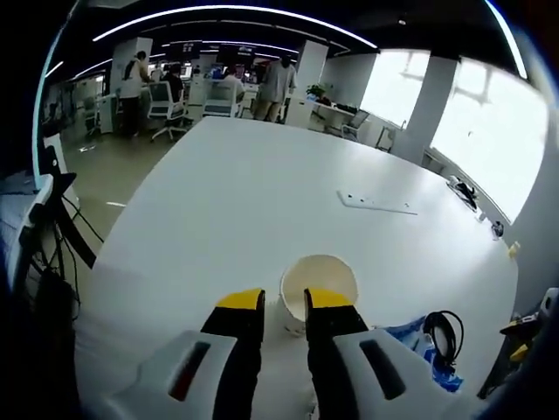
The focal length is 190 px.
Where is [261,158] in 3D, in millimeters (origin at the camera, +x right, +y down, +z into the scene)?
(-64, -134, 478)

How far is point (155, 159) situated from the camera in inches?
67.20

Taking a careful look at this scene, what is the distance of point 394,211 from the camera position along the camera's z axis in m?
0.43

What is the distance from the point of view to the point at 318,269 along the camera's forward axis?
0.16 m

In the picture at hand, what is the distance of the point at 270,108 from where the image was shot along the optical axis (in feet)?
7.82

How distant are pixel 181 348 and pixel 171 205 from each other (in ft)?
0.92

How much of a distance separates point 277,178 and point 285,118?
276.7cm

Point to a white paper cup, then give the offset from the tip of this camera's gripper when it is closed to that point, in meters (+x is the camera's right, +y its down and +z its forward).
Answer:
(320,282), offset (0.036, 0.019, 0.040)

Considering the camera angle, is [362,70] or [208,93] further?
[362,70]

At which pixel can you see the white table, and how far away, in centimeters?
(244, 201), 32.8 centimeters

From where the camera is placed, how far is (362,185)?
50.2 cm

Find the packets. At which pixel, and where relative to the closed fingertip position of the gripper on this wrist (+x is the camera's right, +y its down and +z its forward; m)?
(410, 337), offset (0.174, 0.125, 0.037)

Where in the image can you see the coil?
(444, 336)

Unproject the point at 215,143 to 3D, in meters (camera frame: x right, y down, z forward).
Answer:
(-0.211, -0.195, 0.502)

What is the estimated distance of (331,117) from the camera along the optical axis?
364.0cm

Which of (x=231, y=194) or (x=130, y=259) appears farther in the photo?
(x=231, y=194)

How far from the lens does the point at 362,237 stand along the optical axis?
0.32m

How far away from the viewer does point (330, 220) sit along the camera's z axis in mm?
341

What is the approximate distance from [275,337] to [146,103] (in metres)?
3.05

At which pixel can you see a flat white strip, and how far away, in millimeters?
[377,202], 443 millimeters

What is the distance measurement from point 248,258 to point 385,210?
1.194ft
